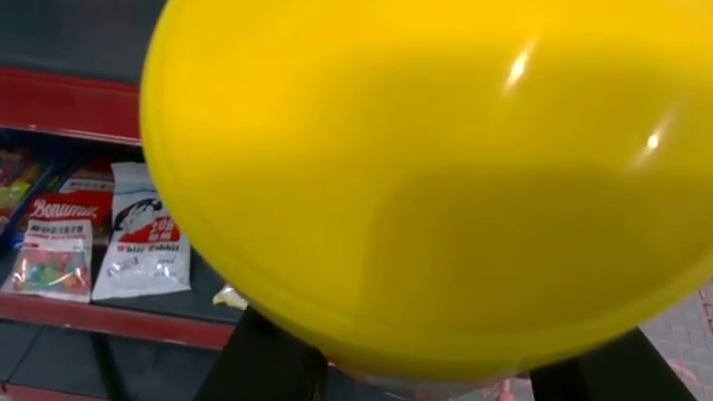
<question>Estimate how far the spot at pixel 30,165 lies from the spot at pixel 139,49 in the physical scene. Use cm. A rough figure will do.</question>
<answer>approx. 60 cm</answer>
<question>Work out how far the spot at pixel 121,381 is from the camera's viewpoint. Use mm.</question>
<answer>approx. 995 mm</answer>
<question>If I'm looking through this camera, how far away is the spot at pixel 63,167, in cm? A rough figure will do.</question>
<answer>approx. 78 cm</answer>
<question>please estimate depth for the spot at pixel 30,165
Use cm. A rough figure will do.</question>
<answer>approx. 78 cm</answer>
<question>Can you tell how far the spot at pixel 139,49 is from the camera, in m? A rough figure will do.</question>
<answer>approx. 0.32 m</answer>
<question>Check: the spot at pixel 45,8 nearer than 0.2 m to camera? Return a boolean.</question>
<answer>false</answer>
